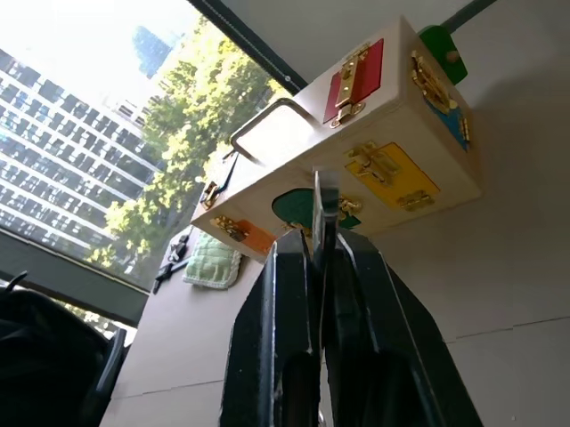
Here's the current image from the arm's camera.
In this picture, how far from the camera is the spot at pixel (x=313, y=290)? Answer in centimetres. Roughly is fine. 7 cm
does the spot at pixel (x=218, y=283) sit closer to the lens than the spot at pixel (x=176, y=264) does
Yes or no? Yes
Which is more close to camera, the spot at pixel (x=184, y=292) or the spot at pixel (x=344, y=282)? The spot at pixel (x=344, y=282)
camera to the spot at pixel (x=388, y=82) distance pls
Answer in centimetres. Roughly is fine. 25 cm
